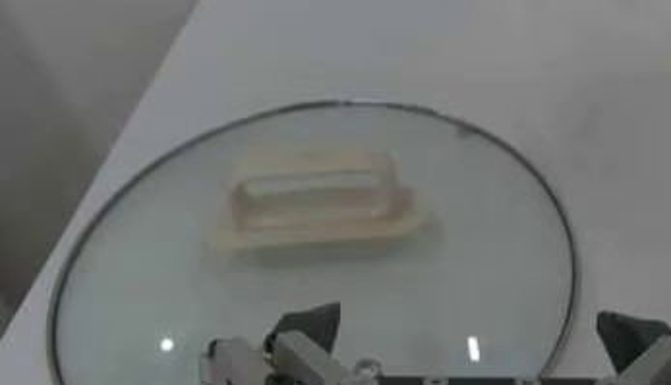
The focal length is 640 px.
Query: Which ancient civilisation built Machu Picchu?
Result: The Inca
Query: Distance of the white handle at <316, 200> from camera < 65 cm?
Result: yes
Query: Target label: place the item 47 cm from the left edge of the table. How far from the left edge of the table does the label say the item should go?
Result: 47 cm
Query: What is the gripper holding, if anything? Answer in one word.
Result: Nothing
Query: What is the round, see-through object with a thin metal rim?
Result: A glass lid
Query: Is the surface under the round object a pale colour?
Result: Yes, the surface is pale.
